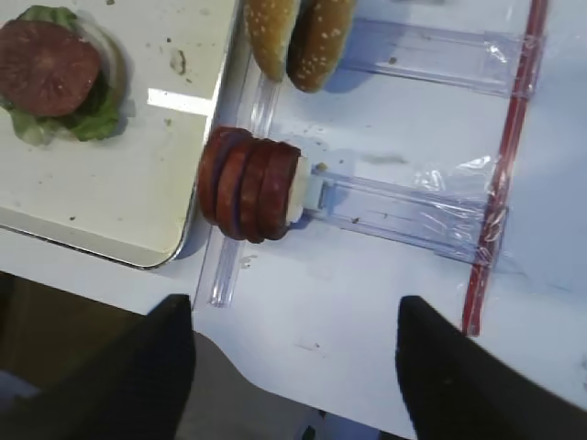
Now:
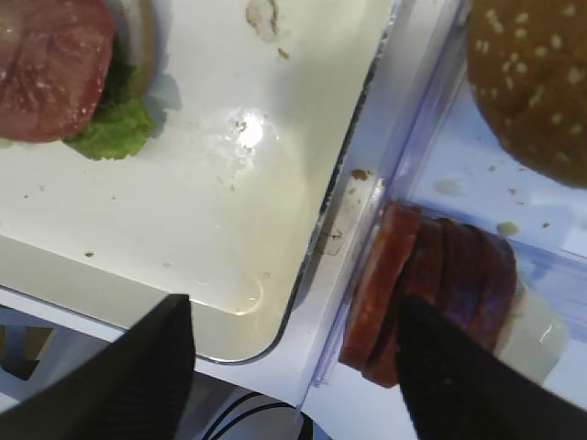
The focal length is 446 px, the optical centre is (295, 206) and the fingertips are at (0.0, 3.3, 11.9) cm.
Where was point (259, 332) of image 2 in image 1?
[171, 249]
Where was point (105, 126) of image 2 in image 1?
[91, 118]
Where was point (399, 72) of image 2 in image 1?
[249, 86]
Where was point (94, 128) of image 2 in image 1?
[85, 119]
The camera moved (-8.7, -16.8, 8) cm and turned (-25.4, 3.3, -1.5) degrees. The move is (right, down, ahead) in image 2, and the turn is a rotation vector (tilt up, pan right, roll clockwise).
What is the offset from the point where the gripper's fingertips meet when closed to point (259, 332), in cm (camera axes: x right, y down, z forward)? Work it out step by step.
In image 1: (171, 249)
Lens distortion: small
Corrected for the turn = (171, 249) rotated by (25.4, -3.3, 1.5) degrees = (136, 39)
Shift in y = 39 − 332 = -293 px
Pixels from centre = 39 − 206 = -167 px
Depth = (focal length × move down − pixels from centre × move ahead) / shift = (446 × (-16.8) − (-167) × 8) / (-293) = (-7492.8 − (-1336)) / (-293) = -6156.8 / (-293) = 21.0 cm
Right of the camera = (x − centre x) × depth / focal length = (259 − 295) × 21.0 / 446 = -1.7 cm
Down from the camera = (y − centre y) × depth / focal length = (332 − 206) × 21.0 / 446 = 5.9 cm
From the fingertips = (right, down, depth) − fingertips = (-1.7, 5.9, 21.0) − (0.0, 3.3, 11.9) = (-1.7, 2.6, 9.1) cm
If I closed now, would that point be between the fingertips? no
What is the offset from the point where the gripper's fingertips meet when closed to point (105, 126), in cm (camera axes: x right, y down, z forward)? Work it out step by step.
In image 1: (91, 118)
Lens distortion: small
Corrected for the turn = (91, 118) rotated by (25.4, -3.3, 1.5) degrees = (13, -141)
Shift in y = -141 − 126 = -267 px
Pixels from centre = -141 − 206 = -347 px
Depth = (focal length × move down − pixels from centre × move ahead) / shift = (446 × (-16.8) − (-347) × 8) / (-267) = (-7492.8 − (-2776)) / (-267) = -4716.8 / (-267) = 17.7 cm
Right of the camera = (x − centre x) × depth / focal length = (105 − 295) × 17.7 / 446 = -7.5 cm
Down from the camera = (y − centre y) × depth / focal length = (126 − 206) × 17.7 / 446 = -3.2 cm
From the fingertips = (right, down, depth) − fingertips = (-7.5, -3.2, 17.7) − (0.0, 3.3, 11.9) = (-7.5, -6.5, 5.8) cm
If I closed now, would that point be between the fingertips? no
